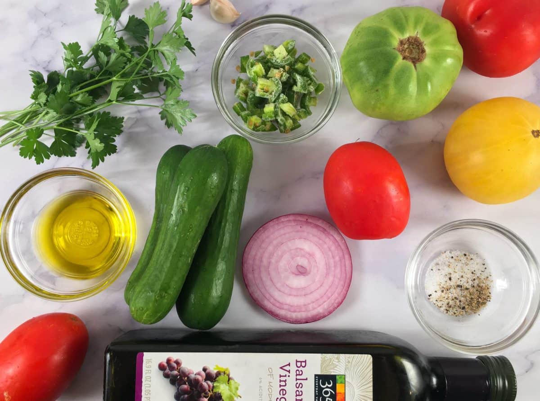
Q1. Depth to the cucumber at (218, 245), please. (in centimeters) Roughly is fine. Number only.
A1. 43

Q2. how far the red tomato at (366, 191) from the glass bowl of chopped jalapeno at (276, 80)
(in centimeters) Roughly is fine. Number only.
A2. 9

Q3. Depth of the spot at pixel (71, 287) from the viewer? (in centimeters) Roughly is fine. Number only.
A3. 45

